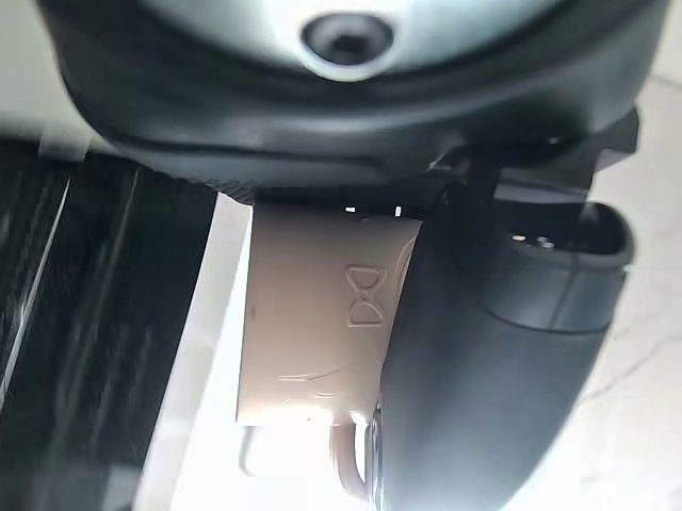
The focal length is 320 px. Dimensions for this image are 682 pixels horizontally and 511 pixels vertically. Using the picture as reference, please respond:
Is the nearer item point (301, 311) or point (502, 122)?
point (502, 122)

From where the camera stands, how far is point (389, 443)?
0.274ft

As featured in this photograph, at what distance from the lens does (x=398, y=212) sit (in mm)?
97

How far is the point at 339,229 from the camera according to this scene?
91 mm

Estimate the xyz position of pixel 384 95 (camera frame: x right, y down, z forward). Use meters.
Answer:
(0.004, -0.025, 0.047)

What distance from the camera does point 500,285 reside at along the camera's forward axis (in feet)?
0.184

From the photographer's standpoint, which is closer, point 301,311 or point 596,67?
point 596,67

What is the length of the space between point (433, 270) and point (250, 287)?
0.050 meters

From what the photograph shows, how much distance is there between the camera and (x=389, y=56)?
0.044 m

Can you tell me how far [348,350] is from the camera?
90mm

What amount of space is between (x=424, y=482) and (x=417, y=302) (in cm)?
4.3

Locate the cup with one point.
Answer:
(321,331)

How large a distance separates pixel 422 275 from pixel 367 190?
0.101 ft

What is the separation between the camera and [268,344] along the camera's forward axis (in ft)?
0.293

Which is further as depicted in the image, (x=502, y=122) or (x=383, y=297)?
(x=383, y=297)

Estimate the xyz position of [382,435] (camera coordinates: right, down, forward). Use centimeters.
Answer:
(0.7, 4.5, 8.7)

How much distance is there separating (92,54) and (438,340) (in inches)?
2.88

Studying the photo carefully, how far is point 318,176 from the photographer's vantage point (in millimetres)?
63
